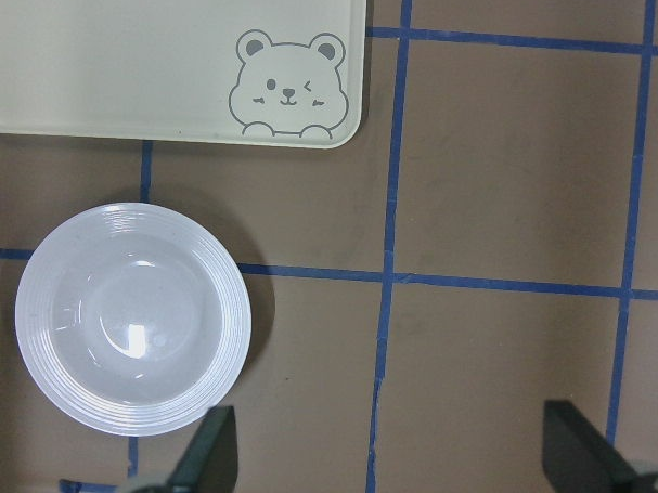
### how much left or right till im lined up with the plate at (133,309)
left: 226 millimeters

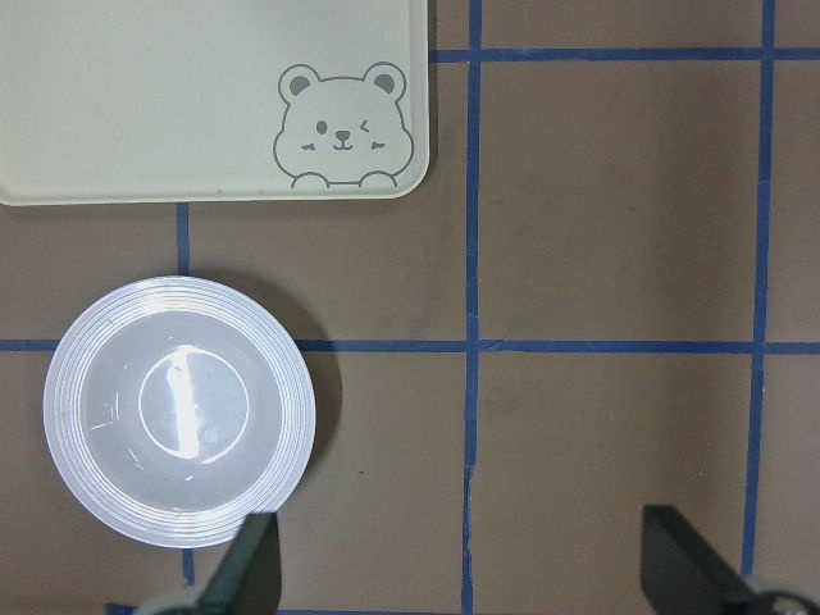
### how much left or right till im lined up with the plate at (181,406)
left: 210 millimeters

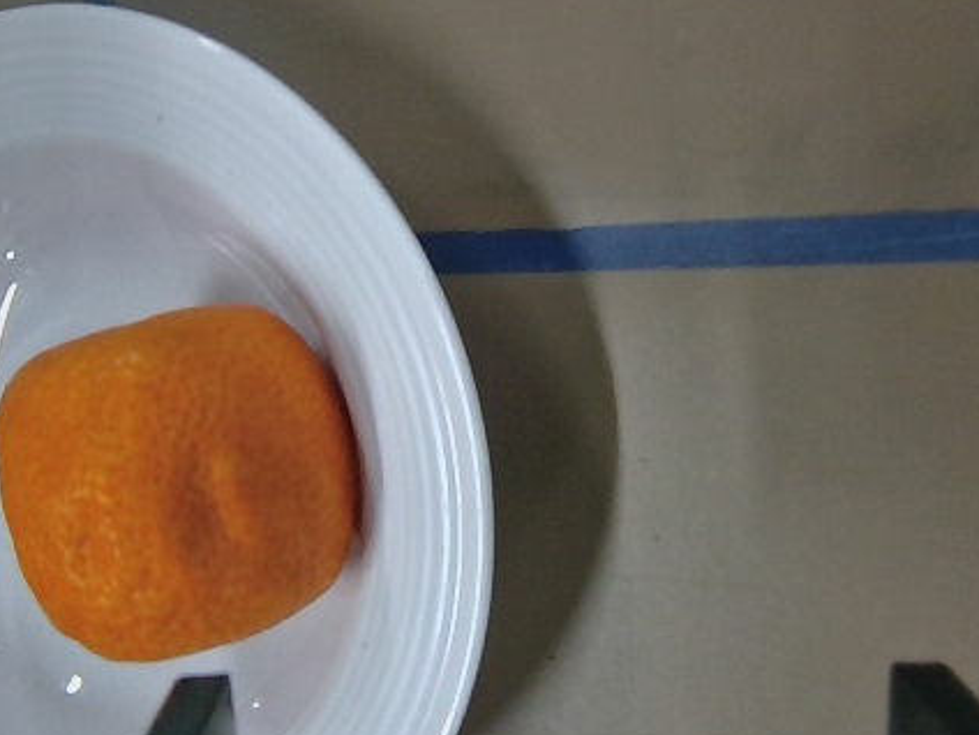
### how much left or right till im lined up with the orange
left: 67 millimeters

